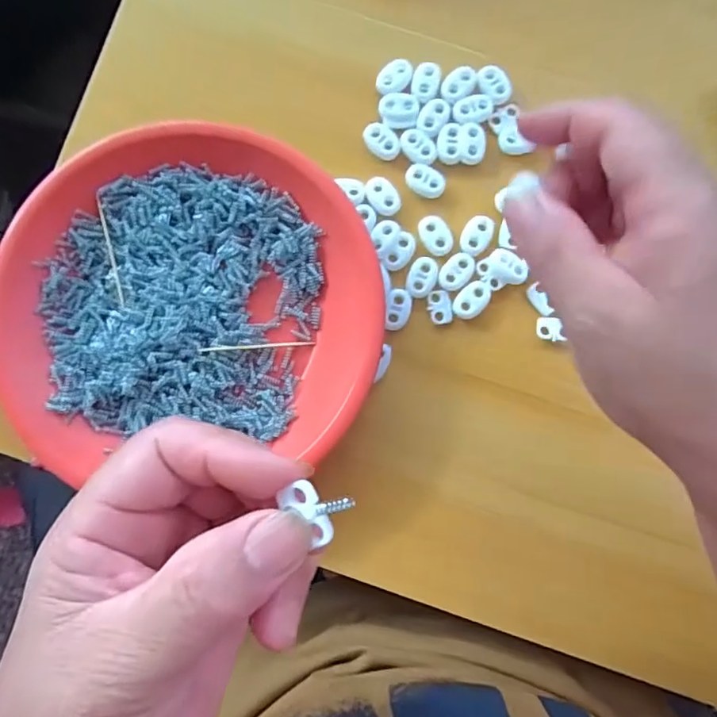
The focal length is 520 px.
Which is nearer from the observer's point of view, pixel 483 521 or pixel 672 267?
pixel 672 267

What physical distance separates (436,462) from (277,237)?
147mm

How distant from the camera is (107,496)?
0.460 feet

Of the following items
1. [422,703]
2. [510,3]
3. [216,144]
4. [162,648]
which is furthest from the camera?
[510,3]

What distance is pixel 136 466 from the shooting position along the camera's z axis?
141 mm

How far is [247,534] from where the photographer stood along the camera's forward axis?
5.29 inches

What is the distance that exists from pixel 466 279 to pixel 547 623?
18.6 cm

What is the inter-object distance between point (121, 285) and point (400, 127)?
17.3cm

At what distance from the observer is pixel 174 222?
0.275 m

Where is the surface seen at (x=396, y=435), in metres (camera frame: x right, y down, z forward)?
(0.020, 0.041, 0.280)

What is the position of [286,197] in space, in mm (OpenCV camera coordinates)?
(-38, -85, 273)

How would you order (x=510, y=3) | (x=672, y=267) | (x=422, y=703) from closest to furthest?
(x=672, y=267) < (x=422, y=703) < (x=510, y=3)

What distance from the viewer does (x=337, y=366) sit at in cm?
26.6

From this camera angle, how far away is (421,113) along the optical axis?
0.288m

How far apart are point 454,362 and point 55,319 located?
211mm

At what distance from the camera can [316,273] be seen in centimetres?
27.8

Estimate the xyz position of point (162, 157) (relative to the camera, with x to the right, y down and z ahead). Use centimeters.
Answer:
(-10.2, -10.5, 27.0)

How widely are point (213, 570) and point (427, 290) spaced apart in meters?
0.189

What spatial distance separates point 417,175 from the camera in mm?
284

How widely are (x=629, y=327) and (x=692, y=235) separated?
0.100 feet

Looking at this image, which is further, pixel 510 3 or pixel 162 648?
pixel 510 3

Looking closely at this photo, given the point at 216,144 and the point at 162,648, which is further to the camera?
the point at 216,144

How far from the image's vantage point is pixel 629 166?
0.160 meters
